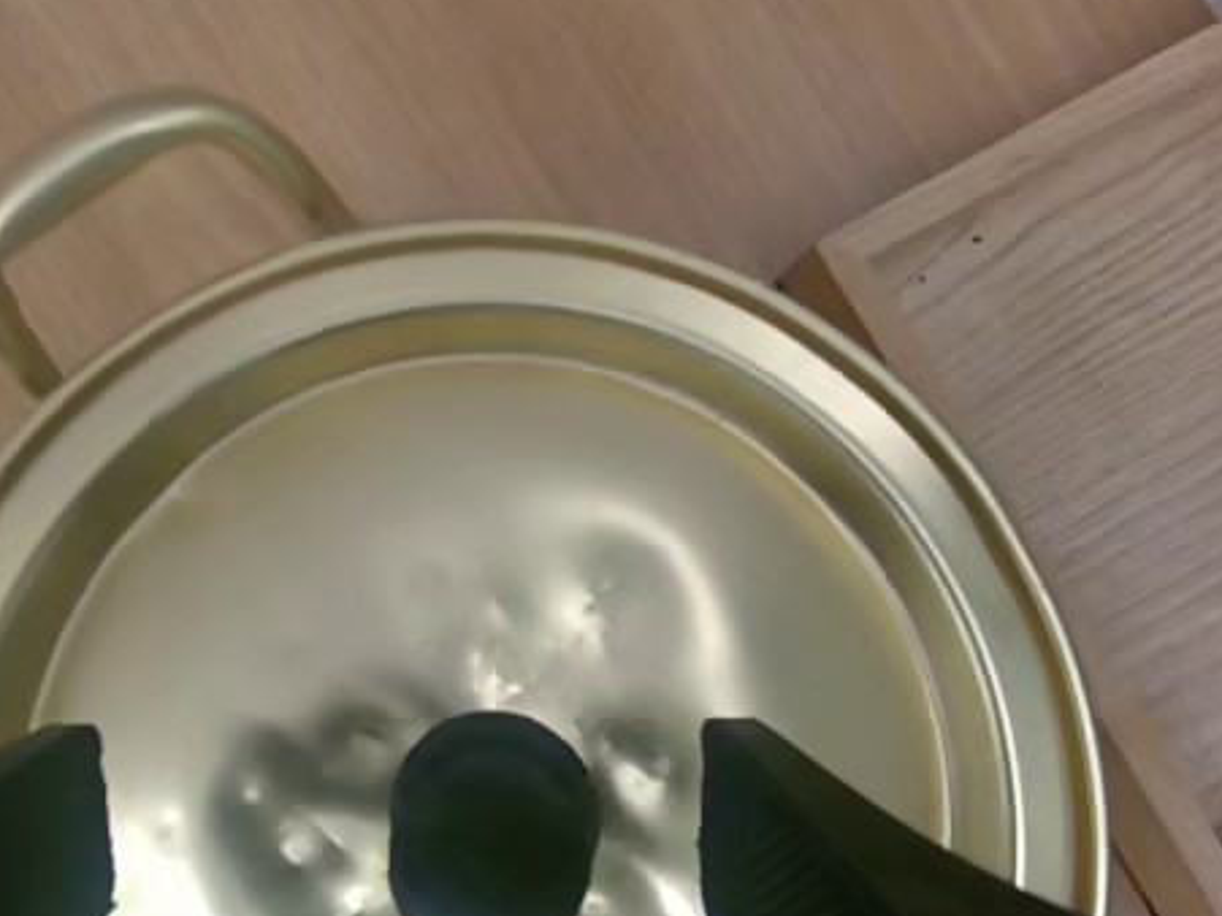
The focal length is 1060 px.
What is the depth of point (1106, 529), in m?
0.222
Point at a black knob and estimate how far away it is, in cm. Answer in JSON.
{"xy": [489, 830], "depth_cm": 12.3}
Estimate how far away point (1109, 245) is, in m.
0.228
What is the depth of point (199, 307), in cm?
15.3
